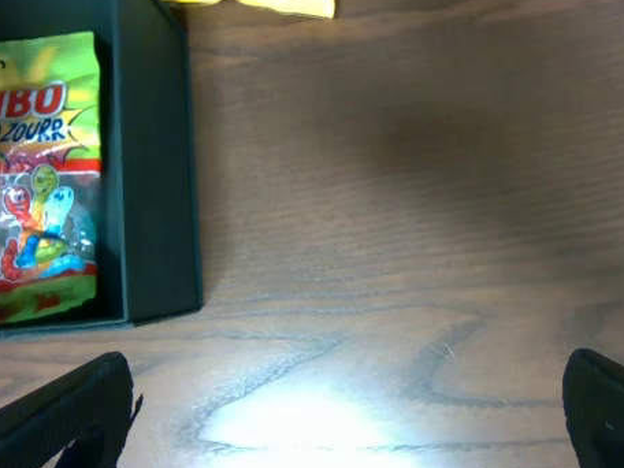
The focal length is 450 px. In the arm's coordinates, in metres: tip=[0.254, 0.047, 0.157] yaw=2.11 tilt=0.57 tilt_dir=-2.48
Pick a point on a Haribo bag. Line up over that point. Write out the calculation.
Haribo bag: pixel (3, 122)
Spot straight below the gripper: (363, 324)
Offset right in the picture ≈ -0.218 m
Offset up in the picture ≈ 0.118 m
Picture right, in the arm's axes = (cos(yaw), sin(yaw)) = (cos(2.11), sin(2.11)) = (-0.513, 0.858)
Picture up, in the arm's axes = (-sin(yaw), cos(yaw)) = (-0.858, -0.513)
Move = offset right × picture right + offset up × picture up = -0.218 × (-0.513, 0.858) + 0.118 × (-0.858, -0.513) = (0.011, -0.248) m
Goal = tip + move = (0.254, 0.047) + (0.011, -0.248) = (0.265, -0.201) m
Distance to move = √(0.011² + (-0.248)²) = 0.248 m
Already lined up (within 0.02 m)? 0.248 ≥ 0.02, so no
